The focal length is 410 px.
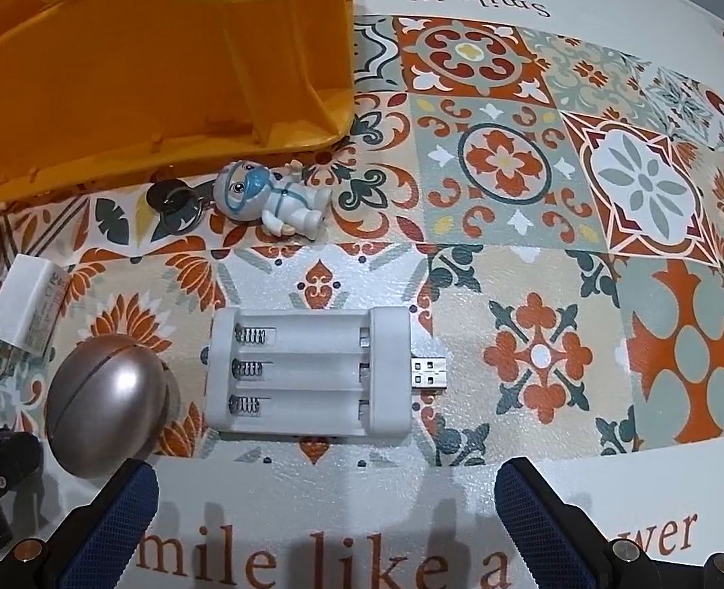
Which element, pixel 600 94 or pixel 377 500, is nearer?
pixel 377 500

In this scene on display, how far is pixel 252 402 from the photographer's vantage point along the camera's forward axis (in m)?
0.14

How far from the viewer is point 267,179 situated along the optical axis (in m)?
0.17

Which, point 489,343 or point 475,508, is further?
point 489,343

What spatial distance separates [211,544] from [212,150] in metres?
0.18

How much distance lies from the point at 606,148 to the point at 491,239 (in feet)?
0.37

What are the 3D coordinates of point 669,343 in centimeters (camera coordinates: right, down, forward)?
(15.1, 1.8, 16.0)

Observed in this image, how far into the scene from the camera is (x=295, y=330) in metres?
0.16

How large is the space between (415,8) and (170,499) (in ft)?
1.15

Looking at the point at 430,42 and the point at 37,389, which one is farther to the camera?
the point at 430,42

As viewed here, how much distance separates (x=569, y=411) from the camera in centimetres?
15.1

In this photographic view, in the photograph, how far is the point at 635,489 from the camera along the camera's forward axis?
137mm

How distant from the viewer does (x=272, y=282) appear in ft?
0.57

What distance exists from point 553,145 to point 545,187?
3.4 cm

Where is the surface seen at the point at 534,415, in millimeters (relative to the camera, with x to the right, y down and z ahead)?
(70, 46, 151)

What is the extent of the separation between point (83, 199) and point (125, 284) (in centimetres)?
7.6

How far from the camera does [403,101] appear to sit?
21.6 centimetres

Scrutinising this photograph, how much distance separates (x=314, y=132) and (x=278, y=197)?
41mm

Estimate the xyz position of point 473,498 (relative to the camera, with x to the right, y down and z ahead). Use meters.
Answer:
(0.044, 0.075, 0.139)

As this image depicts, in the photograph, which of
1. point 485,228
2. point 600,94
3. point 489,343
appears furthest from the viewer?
point 600,94

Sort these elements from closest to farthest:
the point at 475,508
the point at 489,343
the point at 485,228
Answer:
the point at 475,508, the point at 489,343, the point at 485,228

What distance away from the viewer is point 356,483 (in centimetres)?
14.3

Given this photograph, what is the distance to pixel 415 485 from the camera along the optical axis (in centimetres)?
14.2
